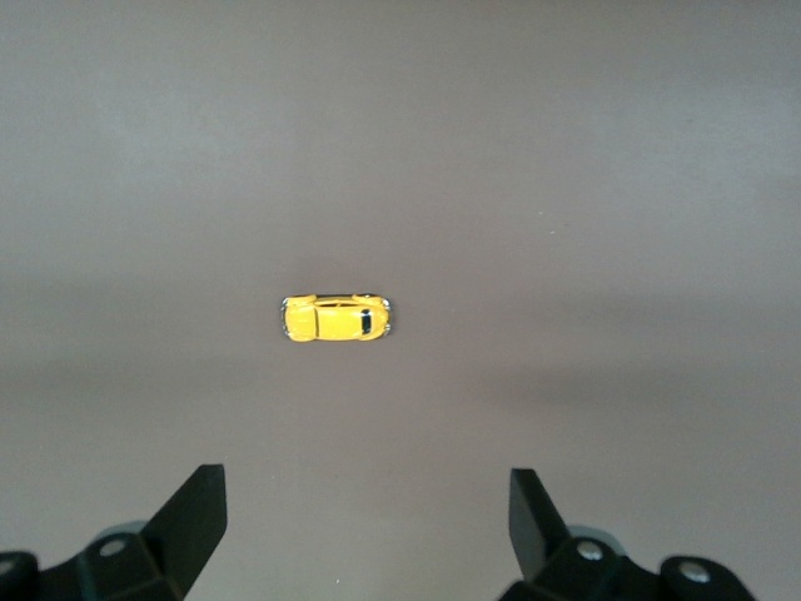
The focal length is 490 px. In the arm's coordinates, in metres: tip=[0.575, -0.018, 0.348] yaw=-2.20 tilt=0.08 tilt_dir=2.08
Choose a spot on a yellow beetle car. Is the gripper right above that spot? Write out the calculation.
Yellow beetle car: pixel (313, 316)
Where the gripper would land: (401, 297)
Error right in the image ≈ -0.087 m
Error up in the image ≈ -0.014 m
Image right, in the arm's axes = (cos(yaw), sin(yaw)) = (cos(-2.20), sin(-2.20)) = (-0.589, -0.808)
Image up, in the arm's axes = (-sin(yaw), cos(yaw)) = (0.808, -0.589)
Move = error right × image right + error up × image up = -0.087 × (-0.589, -0.808) + (-0.014) × (0.808, -0.589) = (0.040, 0.079) m
New position = tip + move = (0.575, -0.018) + (0.040, 0.079) = (0.615, 0.061) m
Distance to move = √(0.040² + 0.079²) = 0.089 m
Lined up (within 0.02 m)? 0.089 ≥ 0.02, so no
